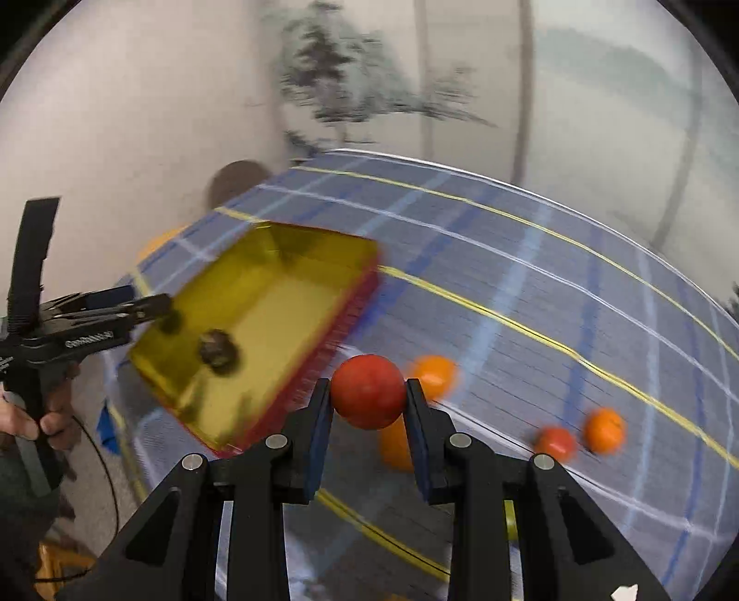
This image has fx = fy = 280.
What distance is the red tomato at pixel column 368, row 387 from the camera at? roughly 10.3 cm
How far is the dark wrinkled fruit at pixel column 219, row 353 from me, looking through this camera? roughly 23.8 cm
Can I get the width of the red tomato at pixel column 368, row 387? roughly 2.9 cm
